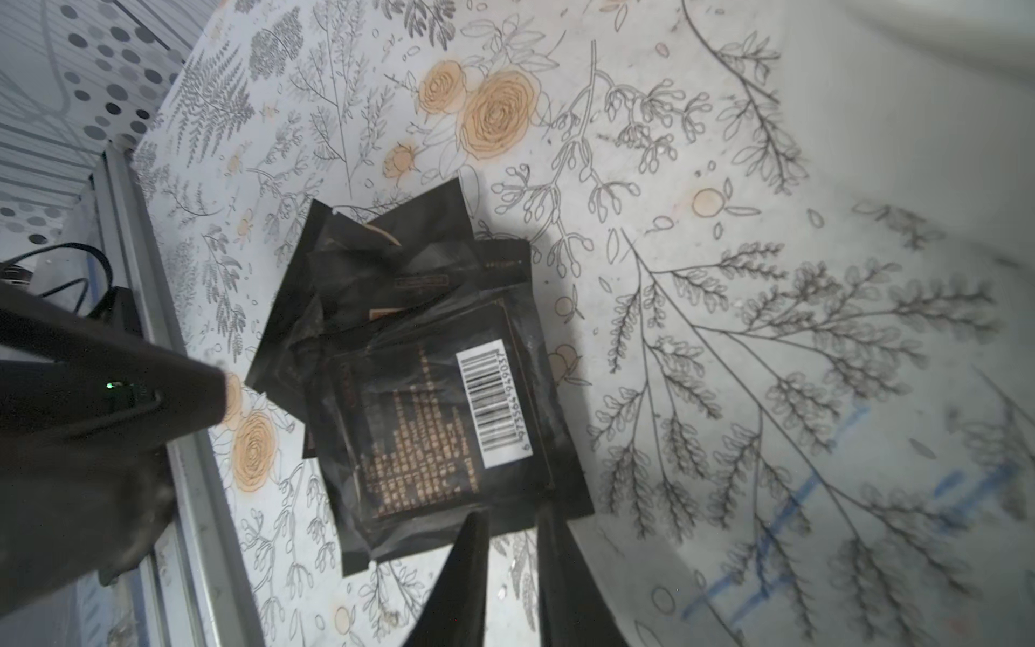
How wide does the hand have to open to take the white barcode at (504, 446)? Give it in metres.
The white barcode at (504, 446): about 0.016 m.

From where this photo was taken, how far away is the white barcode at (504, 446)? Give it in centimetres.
Somewhere near 11.5 cm.

